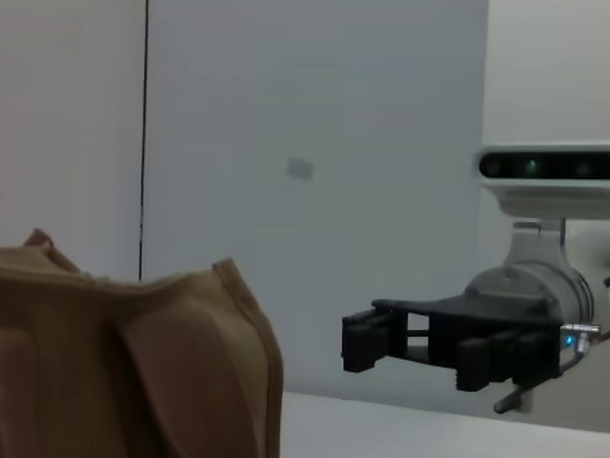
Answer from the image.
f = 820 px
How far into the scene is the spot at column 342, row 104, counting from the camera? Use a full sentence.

From the viewpoint of this photo, the spot at column 342, row 104 is 94 centimetres away.

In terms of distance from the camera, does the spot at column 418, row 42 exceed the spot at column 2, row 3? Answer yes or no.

Yes

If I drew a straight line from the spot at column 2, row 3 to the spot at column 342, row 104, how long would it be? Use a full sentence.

The estimated distance from the spot at column 342, row 104 to the spot at column 2, row 3 is 39 centimetres.

